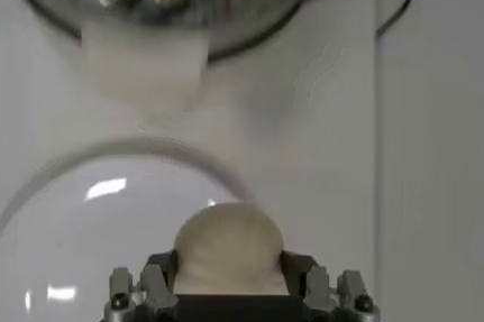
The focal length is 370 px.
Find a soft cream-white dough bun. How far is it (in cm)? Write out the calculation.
Location: (228, 239)
Opposite edges: (175, 249), (282, 249)
Size in the image = 282 − 175 = 107 px
Physical size ≈ 6.7 cm
Depth = focal length × physical size ÷ size in the image = 370 × 6.7 ÷ 107 = 23.2 cm
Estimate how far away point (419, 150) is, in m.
0.51
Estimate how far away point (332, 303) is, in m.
0.15
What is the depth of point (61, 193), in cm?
39.3
